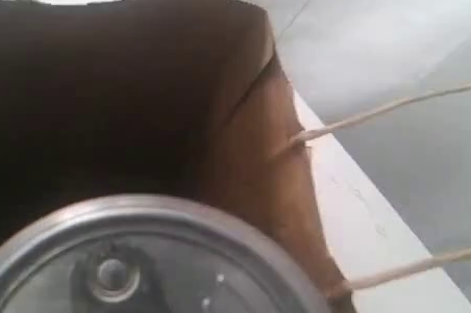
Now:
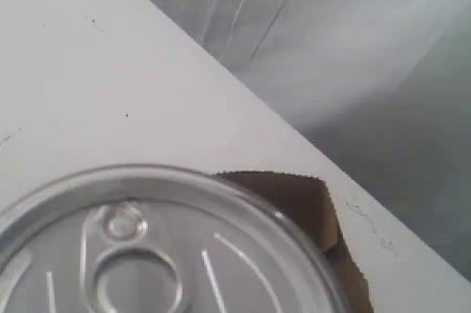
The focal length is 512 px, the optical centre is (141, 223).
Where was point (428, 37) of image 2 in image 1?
[453, 41]
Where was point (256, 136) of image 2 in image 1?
hidden
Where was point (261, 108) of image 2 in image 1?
hidden
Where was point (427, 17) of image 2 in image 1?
[456, 20]
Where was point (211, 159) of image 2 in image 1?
hidden
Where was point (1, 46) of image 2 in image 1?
out of view
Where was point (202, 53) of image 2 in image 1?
hidden
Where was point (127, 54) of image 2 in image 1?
hidden
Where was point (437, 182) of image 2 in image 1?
[435, 183]
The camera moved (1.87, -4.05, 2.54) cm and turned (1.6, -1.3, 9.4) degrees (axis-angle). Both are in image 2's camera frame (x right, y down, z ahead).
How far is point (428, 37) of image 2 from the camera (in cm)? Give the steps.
Same point in image 1: (453, 41)
Lens distortion: small
Without the rotation = (453, 41) rotated by (-1.6, 1.3, -9.4) degrees = (433, 5)
Parallax in y = 5 − 37 = -32 px
Pixels from centre = 5 − 223 = -218 px
Depth = (focal length × move down − pixels from centre × move ahead) ÷ parallax = (512 × (-4.05) − (-218) × 2.54) ÷ (-32) = (-2073.6 − (-553.72)) ÷ (-32) = -1519.88 ÷ (-32) = 47.5 cm
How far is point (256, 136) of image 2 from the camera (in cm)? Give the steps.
Same point in image 1: hidden, so can't triangulate
Depth ≈ 53.5 cm
